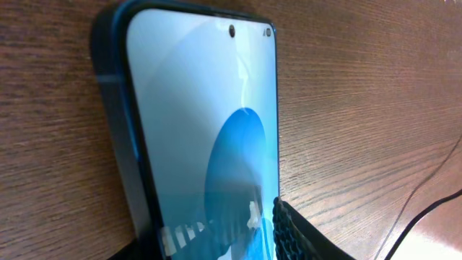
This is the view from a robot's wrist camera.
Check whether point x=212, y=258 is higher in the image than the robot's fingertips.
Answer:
no
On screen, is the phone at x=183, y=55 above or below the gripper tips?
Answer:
above
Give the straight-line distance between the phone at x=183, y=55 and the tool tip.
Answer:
63 mm
